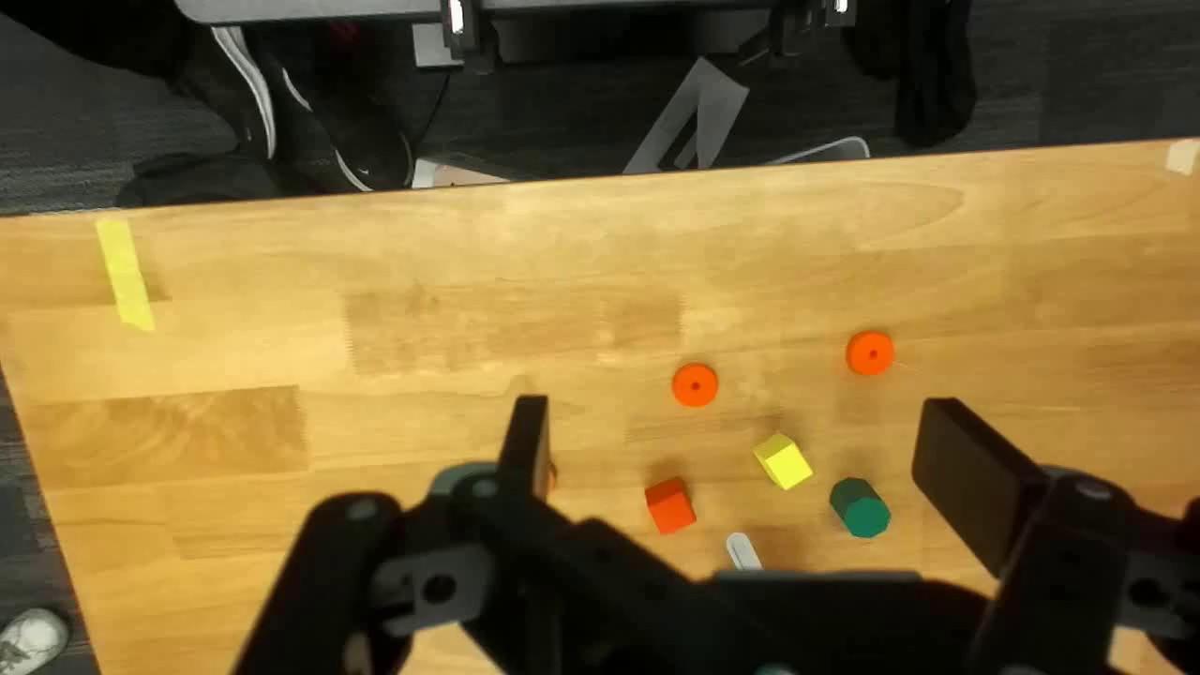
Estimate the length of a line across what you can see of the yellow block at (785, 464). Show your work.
True span: about 4.3 cm
Endpoints: (767, 439), (798, 483)
Apparent span = sqrt((798 - 767)^2 + (483 - 439)^2) = 54 px
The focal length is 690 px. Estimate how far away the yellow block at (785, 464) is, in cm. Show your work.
Depth = focal length * true span / apparent span = 690 * 4.3 / 54 = 54.9 cm
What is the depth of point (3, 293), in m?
0.53
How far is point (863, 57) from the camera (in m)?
1.20
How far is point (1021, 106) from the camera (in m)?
1.27
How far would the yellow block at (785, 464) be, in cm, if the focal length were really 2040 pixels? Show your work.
Depth = focal length * true span / apparent span = 2040 * 4.3 / 54 = 162.4 cm
